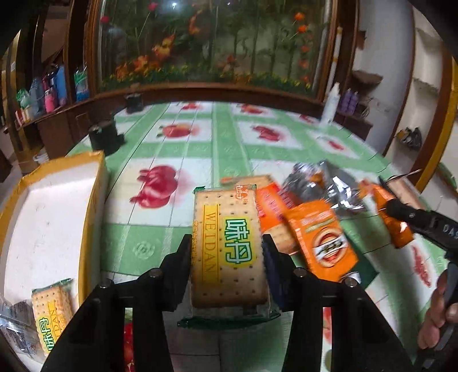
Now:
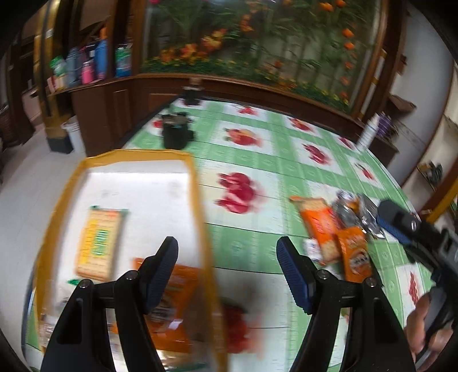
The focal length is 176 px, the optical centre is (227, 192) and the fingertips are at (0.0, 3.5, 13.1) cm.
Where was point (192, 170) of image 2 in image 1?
[102, 169]
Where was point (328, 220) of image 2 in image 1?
[272, 198]
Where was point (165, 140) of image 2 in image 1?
[93, 148]
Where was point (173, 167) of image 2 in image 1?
[89, 171]
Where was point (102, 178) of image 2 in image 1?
[39, 194]
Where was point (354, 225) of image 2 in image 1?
[317, 200]
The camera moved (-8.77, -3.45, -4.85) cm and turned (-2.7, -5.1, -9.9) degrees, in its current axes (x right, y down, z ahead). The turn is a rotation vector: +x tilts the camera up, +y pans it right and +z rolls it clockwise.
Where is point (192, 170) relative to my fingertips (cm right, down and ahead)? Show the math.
In image 1: (102, 169)
Lens distortion: too large to triangulate
Depth by eye ≈ 23.4 cm
Right of the camera = (x - centre x) * depth / focal length = (192 - 227) * 23.4 / 176 = -4.7 cm
Down from the camera = (y - centre y) * depth / focal length = (170 - 192) * 23.4 / 176 = -2.9 cm
Offset = (right, down, depth) - fingertips = (-4.7, -2.9, 23.4) - (0.0, 3.5, 13.1) = (-4.7, -6.4, 10.3) cm
Between the fingers? no
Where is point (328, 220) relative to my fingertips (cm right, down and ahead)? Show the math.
In image 1: (272, 198)
Lens distortion: too large to triangulate
Depth by eye ≈ 23.7 cm
Right of the camera ≈ 15.5 cm
Down from the camera ≈ 4.3 cm
Offset = (right, down, depth) - fingertips = (15.5, 4.3, 23.7) - (0.0, 3.5, 13.1) = (15.5, 0.8, 10.6) cm
Between the fingers? no
